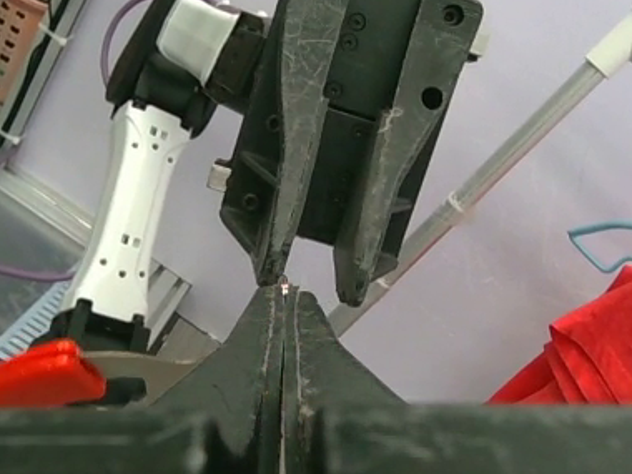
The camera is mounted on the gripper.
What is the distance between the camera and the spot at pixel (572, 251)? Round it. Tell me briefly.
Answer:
30 inches or so.
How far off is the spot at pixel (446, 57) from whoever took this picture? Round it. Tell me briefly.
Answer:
The camera is 8 inches from the spot at pixel (446, 57).
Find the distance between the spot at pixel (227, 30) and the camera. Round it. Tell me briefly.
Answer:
Close to 18 inches.
